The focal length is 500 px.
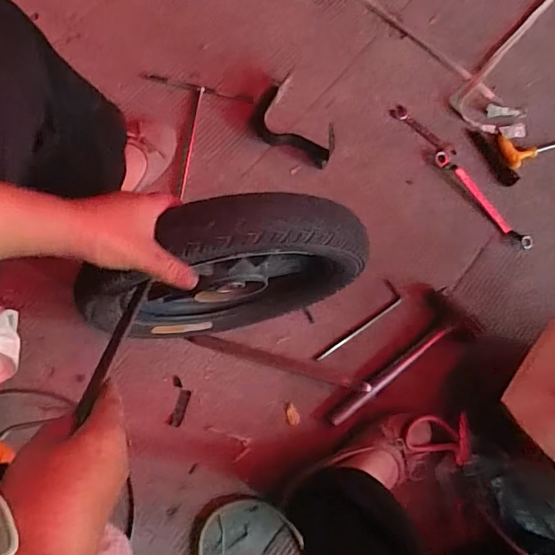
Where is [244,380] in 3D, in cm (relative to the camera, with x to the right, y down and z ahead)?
(-5.1, 15.9, 76.9)

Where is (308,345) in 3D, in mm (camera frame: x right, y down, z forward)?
(49, 108, 790)

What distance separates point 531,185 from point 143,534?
85.7 centimetres

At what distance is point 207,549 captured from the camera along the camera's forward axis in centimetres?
70.1

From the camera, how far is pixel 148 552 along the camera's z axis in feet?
2.29

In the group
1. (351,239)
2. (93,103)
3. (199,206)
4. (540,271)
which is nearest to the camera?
(199,206)

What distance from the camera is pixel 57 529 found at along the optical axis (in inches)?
10.61

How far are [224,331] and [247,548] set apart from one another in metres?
0.31

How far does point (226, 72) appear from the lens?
0.87m

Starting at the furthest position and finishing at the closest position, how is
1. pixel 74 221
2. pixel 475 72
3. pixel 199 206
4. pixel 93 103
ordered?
pixel 475 72 → pixel 93 103 → pixel 199 206 → pixel 74 221

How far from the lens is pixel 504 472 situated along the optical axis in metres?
0.76

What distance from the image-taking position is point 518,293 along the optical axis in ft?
2.73

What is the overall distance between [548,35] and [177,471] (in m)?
1.04

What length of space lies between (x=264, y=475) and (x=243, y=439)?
2.36 inches

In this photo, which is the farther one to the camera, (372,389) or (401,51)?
(401,51)

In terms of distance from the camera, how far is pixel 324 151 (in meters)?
0.86

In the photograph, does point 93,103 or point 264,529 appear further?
point 264,529

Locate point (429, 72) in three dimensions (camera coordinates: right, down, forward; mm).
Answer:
(287, -386, 936)

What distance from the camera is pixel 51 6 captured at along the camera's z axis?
0.91 m

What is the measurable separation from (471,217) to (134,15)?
70.0 centimetres

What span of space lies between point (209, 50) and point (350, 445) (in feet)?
2.30

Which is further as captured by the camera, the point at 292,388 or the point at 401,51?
the point at 401,51

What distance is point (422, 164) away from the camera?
0.90 metres
